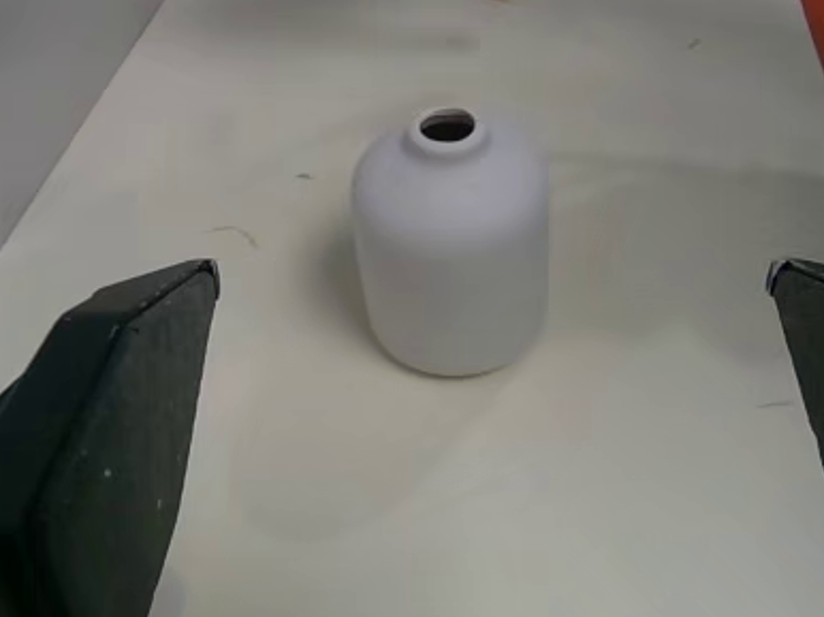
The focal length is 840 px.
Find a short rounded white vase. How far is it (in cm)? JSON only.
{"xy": [451, 242], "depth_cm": 25.6}
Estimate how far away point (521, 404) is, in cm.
29.4
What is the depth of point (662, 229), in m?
0.345
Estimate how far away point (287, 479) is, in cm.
28.1
